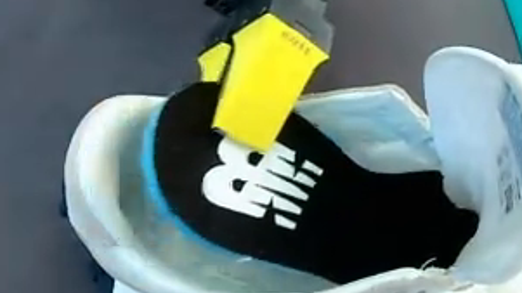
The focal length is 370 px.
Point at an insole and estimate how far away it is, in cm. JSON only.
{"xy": [295, 207], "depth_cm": 13.3}
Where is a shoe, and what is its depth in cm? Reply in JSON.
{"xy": [361, 200], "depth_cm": 14.8}
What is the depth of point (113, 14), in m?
0.243
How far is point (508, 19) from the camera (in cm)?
40.2
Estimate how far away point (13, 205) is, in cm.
17.6
